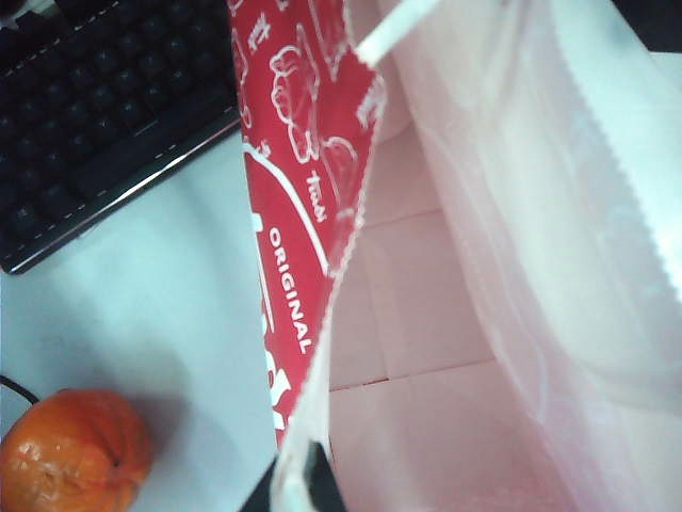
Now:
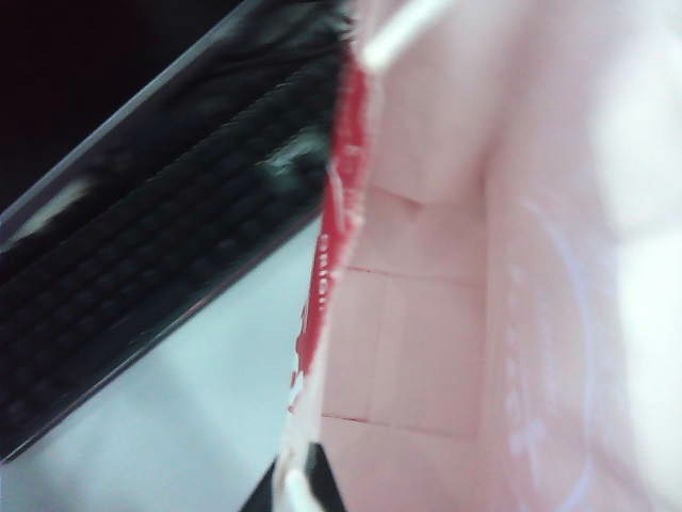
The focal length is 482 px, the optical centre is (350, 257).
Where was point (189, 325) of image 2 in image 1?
[220, 147]
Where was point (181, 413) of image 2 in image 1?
[210, 243]
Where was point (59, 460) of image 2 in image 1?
[74, 278]
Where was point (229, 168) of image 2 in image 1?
out of view
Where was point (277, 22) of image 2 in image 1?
out of view
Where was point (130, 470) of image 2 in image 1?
[153, 296]
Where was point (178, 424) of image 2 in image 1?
[207, 253]
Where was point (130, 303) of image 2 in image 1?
[153, 108]
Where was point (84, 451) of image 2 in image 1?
[102, 272]
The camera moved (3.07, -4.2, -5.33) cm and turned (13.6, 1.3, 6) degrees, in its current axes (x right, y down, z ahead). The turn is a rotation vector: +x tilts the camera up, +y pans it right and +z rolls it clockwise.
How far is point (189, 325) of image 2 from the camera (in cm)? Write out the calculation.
In image 1: (220, 147)
Lens distortion: small
Corrected for the turn = (220, 147) rotated by (-13.6, -1.3, -6) degrees = (206, 277)
Disparity in y = 277 - 325 = -48 px
Pixels from centre = 277 - 257 = 20 px
Depth = (focal length × move down - pixels from centre × move ahead) / disparity = (482 × (-4.2) - 20 × (-5.33)) / (-48) = (-2024.4 - (-106.6)) / (-48) = -1917.8 / (-48) = 40.0 cm
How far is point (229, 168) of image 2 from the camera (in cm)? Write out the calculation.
In image 1: out of view, so can't triangulate
Depth by eye ≈ 41.4 cm
